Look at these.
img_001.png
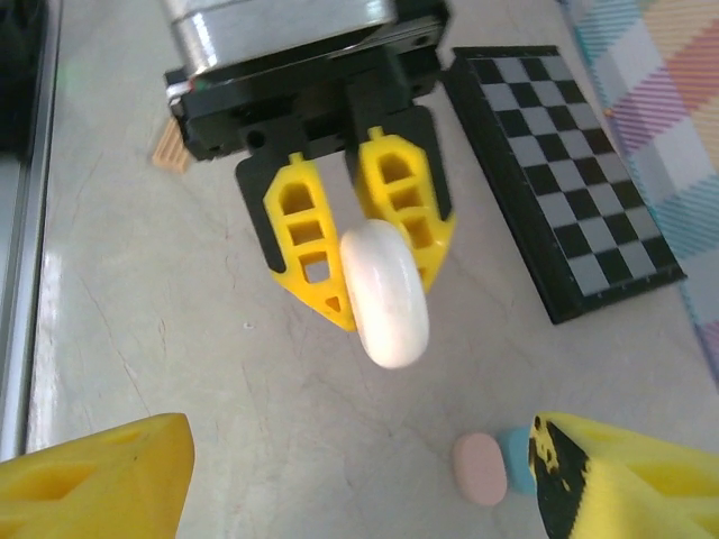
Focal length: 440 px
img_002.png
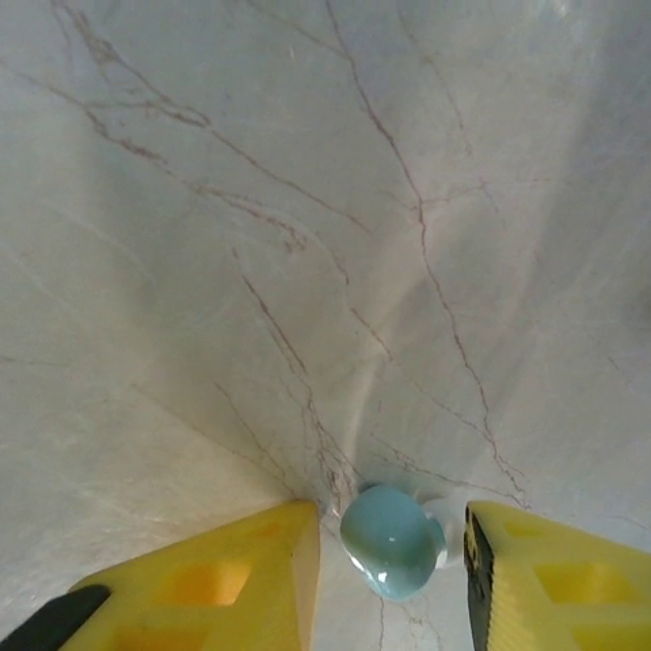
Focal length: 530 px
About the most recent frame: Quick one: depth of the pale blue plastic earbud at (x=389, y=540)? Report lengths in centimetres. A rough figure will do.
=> 9
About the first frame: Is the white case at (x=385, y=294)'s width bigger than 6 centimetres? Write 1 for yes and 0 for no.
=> 0
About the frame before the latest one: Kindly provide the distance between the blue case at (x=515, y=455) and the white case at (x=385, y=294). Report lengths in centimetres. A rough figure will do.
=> 34
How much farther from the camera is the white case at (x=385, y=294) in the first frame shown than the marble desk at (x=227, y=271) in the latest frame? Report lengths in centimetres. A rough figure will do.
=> 7
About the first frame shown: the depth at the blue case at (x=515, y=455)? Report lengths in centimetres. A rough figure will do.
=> 40
